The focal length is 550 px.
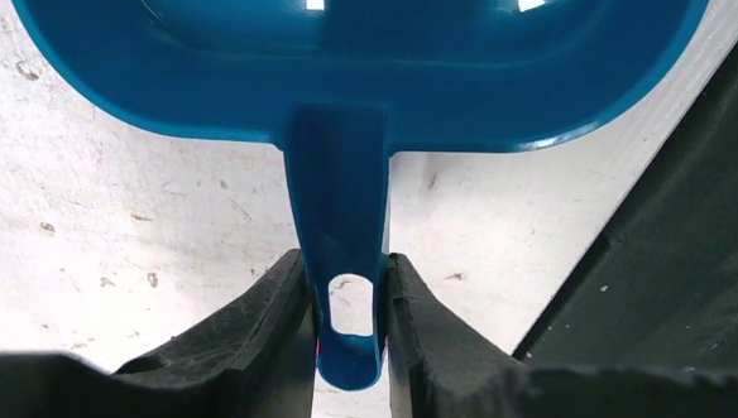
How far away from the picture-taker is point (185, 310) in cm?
24.7

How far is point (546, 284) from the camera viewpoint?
198 millimetres

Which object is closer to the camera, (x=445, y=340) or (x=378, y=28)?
(x=445, y=340)

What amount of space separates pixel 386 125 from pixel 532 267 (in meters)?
0.109

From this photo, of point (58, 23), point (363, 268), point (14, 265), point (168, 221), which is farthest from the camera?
point (14, 265)

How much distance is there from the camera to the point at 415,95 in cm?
11.0

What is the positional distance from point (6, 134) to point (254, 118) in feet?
0.380

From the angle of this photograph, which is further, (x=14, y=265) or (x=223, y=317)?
(x=14, y=265)

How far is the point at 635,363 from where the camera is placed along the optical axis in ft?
0.756

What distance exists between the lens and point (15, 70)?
152mm

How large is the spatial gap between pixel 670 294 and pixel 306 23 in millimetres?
158

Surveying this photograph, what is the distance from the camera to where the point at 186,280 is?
22.7cm

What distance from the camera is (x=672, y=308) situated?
0.198 m

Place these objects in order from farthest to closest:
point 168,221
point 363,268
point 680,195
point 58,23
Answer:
point 168,221 > point 680,195 > point 363,268 > point 58,23

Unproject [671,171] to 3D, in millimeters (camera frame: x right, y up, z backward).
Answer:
(84, 11, -150)

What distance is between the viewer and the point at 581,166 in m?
0.153

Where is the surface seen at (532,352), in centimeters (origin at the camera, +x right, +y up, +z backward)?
(7.1, -6.2, -23.7)

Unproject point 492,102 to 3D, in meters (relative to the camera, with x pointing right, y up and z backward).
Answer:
(0.024, 0.021, -0.107)

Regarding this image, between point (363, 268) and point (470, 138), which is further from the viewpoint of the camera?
point (363, 268)

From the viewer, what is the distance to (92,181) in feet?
0.606

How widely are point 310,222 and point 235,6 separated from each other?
0.161 ft

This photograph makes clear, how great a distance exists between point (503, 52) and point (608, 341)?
0.153 metres

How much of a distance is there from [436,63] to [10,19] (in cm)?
11.1
